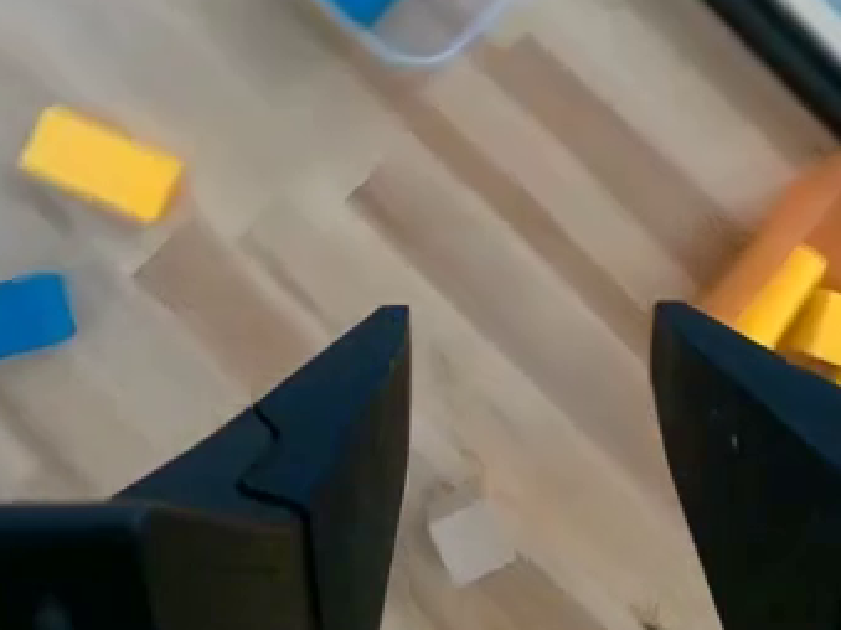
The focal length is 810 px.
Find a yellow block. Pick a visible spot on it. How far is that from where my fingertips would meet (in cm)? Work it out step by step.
Where the fingertips would meet: pixel (542, 335), depth ~ 10.9 cm
Yellow block: pixel (83, 157), depth ~ 34.7 cm
Ahead = object depth - fingertip depth = 34.7 - 10.9 = 23.8 cm
Right of the fingertips ~ -17.5 cm
Down from the fingertips ~ -3.6 cm
Straight-line distance = sqrt(ahead**2 + right**2 + down**2) = sqrt(23.8**2 + (-17.5)**2 + (-3.6)**2) = 29.8 cm
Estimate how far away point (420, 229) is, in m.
0.37
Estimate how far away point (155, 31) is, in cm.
36.5
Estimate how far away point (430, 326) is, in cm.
37.1
